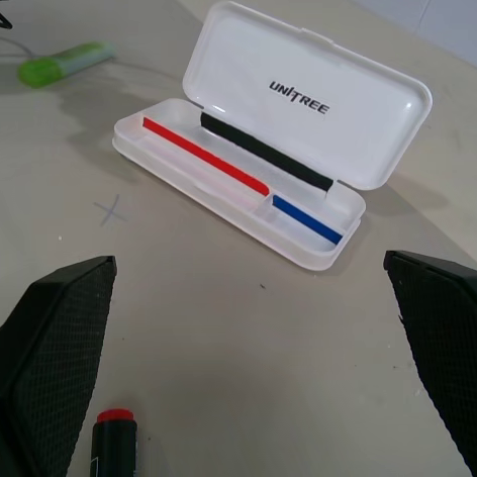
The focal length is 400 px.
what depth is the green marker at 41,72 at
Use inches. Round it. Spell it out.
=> fifteen inches
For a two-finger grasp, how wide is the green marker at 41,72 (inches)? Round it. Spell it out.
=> one inch
